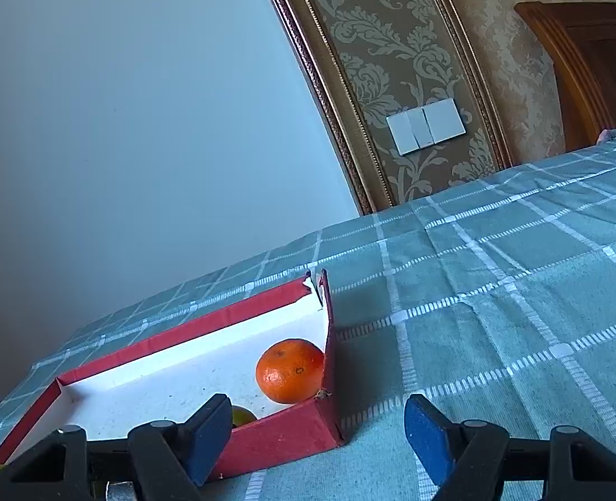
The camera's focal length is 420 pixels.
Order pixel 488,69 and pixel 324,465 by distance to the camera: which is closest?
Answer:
Pixel 324,465
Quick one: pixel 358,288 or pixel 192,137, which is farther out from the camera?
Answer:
Pixel 192,137
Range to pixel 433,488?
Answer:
15.0 centimetres
